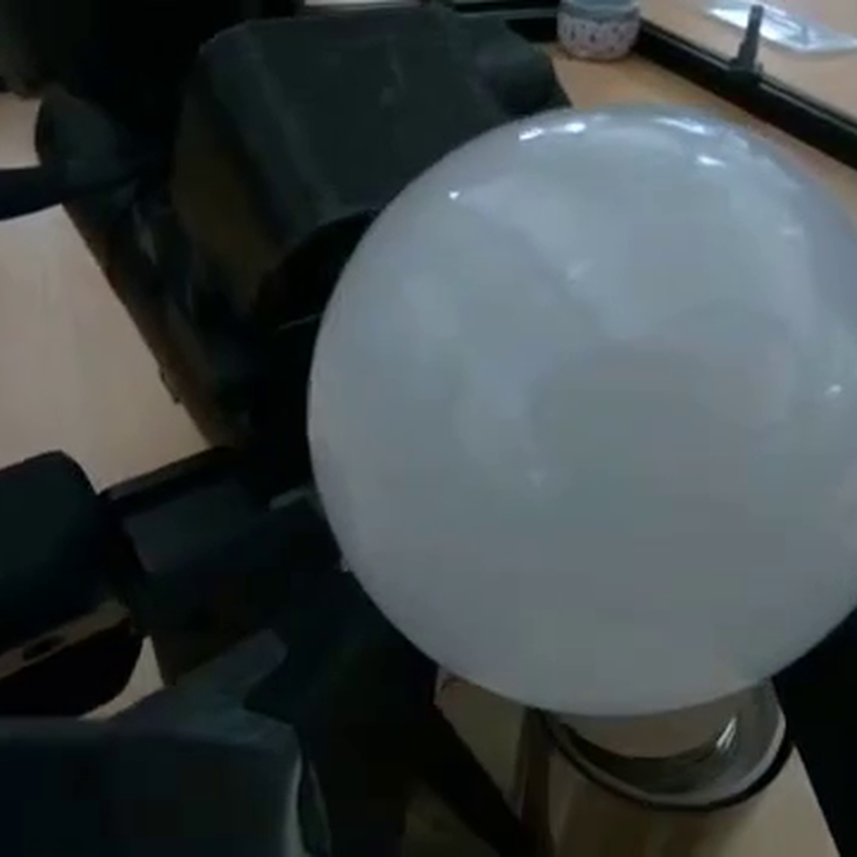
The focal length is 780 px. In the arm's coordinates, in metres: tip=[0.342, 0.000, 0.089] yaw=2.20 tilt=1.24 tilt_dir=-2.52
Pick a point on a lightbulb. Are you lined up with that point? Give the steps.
Lightbulb: pixel (615, 405)
Going straight down, the gripper lands at: (600, 564)
Error right in the picture ≈ -0.004 m
Error up in the picture ≈ -0.021 m, ignoring height (the point only appears above the landing spot because of the viewpoint)
Picture right, in the arm's axes = (cos(yaw), sin(yaw)) = (cos(2.20), sin(2.20)) = (-0.589, 0.808)
Picture up, in the arm's axes = (-sin(yaw), cos(yaw)) = (-0.808, -0.589)
Move = error right · picture right + error up · picture up = -0.004 · (-0.589, 0.808) + (-0.021) · (-0.808, -0.589) = (0.019, 0.009) m
Target = tip + move = (0.342, 0.000) + (0.019, 0.009) = (0.361, 0.009) m
Distance to move = √(0.019² + 0.009²) = 0.021 m
Lined up (within 0.02 m)? 0.021 ≥ 0.02, so no
